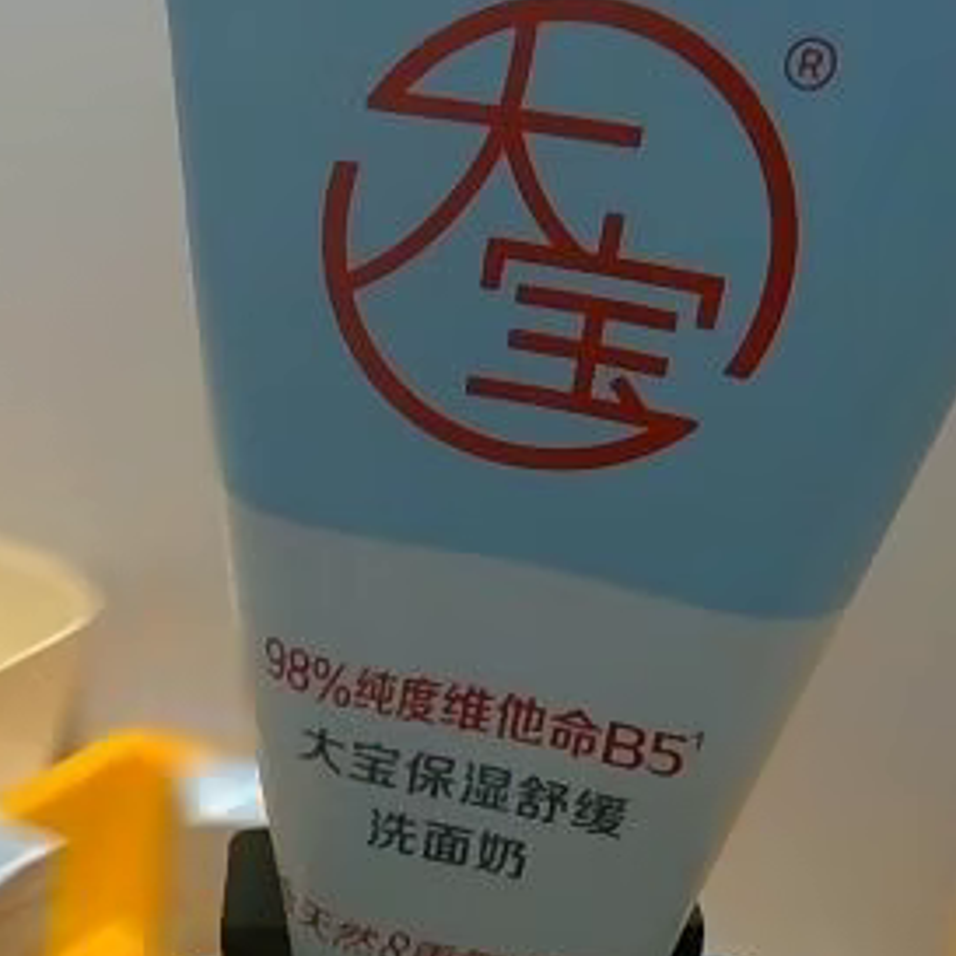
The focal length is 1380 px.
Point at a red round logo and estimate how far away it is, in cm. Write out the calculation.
Location: (551, 330)
Edges: (323, 231), (796, 231)
Size in pixels = 796 − 323 = 473 px
Actual size ≈ 3.6 cm
Distance from the camera = focal length × actual size ÷ size in pixels = 1380 × 3.6 ÷ 473 = 10.5 cm
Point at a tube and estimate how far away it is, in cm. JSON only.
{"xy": [635, 110], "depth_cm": 9.8}
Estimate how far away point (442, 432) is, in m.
0.12
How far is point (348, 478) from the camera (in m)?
0.12
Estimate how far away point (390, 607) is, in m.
0.13
